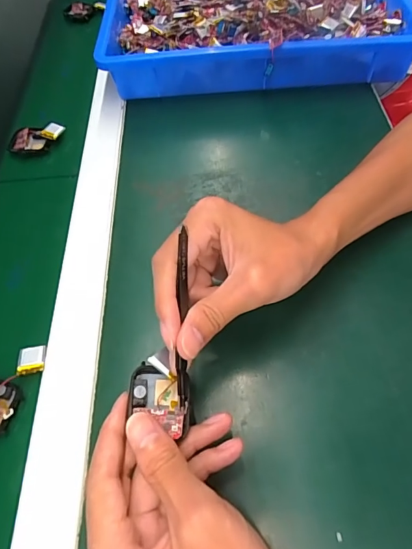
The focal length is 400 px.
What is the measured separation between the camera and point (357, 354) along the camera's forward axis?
0.310 metres

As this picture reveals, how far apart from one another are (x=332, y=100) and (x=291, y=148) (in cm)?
9.7

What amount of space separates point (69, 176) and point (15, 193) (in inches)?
2.38

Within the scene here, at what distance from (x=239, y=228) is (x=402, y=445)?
0.179m

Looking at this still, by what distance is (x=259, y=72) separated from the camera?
0.422 meters

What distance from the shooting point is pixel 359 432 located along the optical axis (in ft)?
0.928

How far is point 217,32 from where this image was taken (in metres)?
0.425

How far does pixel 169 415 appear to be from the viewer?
0.812ft

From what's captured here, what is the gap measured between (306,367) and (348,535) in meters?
0.099

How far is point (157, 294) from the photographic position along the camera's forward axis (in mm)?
240

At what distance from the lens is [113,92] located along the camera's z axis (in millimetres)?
450

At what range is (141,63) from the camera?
40.2 cm

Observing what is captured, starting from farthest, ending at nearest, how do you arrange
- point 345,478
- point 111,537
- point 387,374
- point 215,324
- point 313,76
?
point 313,76
point 387,374
point 345,478
point 215,324
point 111,537

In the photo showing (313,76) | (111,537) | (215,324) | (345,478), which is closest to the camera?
(111,537)

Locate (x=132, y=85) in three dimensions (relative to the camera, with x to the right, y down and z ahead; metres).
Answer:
(-0.085, -0.217, 0.432)

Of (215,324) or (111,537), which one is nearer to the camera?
(111,537)

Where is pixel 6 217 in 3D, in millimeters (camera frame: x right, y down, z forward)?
(-218, -65, 436)

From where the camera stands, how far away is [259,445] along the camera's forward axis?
0.937 feet

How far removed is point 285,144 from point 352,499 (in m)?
0.315

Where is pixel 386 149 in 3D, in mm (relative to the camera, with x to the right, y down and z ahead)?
(153, -106, 321)

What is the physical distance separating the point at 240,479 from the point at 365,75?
423 mm

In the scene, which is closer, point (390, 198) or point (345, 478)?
point (345, 478)
